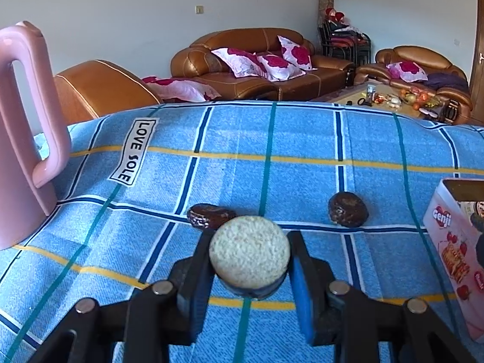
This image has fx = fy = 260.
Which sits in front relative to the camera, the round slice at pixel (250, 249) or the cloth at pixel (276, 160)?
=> The round slice.
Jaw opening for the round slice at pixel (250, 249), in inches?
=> 1.2 inches.
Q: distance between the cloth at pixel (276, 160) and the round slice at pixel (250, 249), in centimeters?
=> 18.3 centimeters.
